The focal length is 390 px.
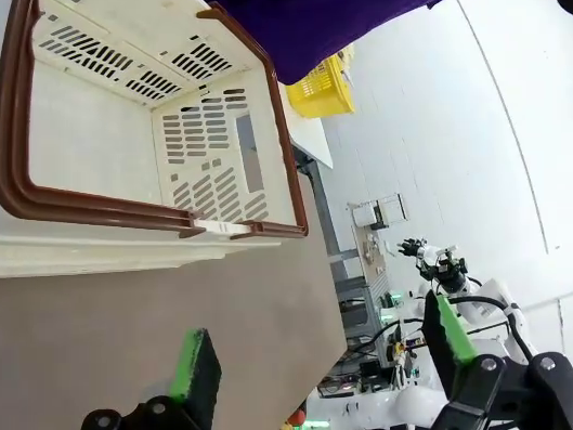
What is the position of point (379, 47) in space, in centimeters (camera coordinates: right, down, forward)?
(108.6, -200.1, 427.4)

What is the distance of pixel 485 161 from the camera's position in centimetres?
384.8

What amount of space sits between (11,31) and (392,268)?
4217 millimetres

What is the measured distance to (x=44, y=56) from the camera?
367 mm

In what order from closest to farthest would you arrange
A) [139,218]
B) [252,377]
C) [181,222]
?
[139,218] → [181,222] → [252,377]

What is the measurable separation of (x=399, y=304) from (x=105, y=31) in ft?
10.266

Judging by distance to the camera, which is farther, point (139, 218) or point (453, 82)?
point (453, 82)

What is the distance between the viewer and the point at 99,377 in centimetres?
36.0

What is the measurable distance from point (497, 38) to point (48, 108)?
4611 millimetres

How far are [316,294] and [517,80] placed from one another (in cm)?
389.6

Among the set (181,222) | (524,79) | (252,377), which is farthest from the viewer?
(524,79)

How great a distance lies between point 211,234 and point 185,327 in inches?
11.38

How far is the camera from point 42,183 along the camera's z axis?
0.356m

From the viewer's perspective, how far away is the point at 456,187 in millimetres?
4017

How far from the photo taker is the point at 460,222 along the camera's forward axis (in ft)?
13.169

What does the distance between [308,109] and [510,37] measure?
354.6 cm

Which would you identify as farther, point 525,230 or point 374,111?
point 374,111

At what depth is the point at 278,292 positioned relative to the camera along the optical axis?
0.857 m

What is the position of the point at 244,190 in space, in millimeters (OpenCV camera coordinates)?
(-55, -32, 504)

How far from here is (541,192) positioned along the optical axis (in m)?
3.589

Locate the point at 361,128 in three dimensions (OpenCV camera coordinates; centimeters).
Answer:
(86.7, -101.8, 444.5)

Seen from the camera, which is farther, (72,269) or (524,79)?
(524,79)

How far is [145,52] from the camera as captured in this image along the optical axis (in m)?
0.425
